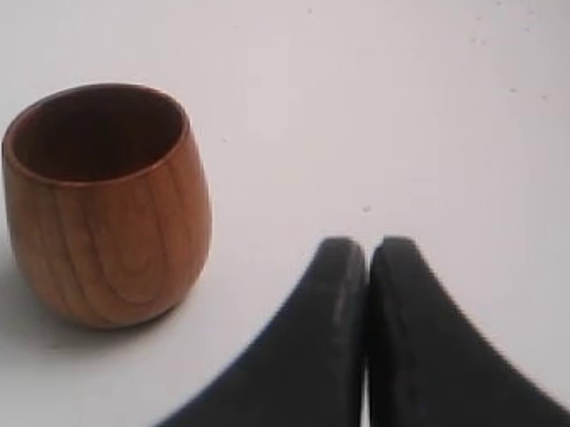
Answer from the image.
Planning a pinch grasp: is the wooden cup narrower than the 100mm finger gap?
yes
